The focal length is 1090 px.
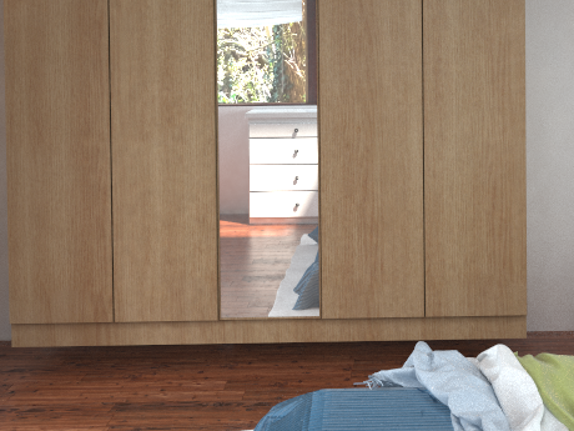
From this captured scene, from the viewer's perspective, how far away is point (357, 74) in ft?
15.0

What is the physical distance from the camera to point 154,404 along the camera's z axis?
4.45 meters

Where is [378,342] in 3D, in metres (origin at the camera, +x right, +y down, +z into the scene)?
(0.43, 0.59, 5.19)

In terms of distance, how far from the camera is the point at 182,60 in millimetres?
4628

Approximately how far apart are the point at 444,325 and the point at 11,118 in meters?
2.04

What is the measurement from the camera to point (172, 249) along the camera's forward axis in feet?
15.6

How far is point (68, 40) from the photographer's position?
15.3ft

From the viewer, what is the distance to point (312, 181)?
15.3 feet

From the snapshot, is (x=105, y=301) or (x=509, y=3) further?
(x=105, y=301)

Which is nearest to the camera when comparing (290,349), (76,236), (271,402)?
(271,402)

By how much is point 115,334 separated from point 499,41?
2.06 metres

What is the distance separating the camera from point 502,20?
449 centimetres

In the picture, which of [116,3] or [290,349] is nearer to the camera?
[116,3]

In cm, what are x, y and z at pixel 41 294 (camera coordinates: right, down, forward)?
(-102, 32, 482)

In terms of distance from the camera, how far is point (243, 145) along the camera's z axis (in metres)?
4.67

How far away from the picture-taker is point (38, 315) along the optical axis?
15.9ft

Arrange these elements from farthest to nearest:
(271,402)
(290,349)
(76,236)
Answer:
(290,349), (76,236), (271,402)

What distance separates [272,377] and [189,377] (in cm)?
35

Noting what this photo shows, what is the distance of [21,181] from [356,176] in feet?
4.62

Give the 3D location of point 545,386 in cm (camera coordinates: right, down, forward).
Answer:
(75, 50, 319)

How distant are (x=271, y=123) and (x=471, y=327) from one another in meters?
1.23

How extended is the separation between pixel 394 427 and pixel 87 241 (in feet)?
6.67

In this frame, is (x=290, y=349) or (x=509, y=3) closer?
(x=509, y=3)
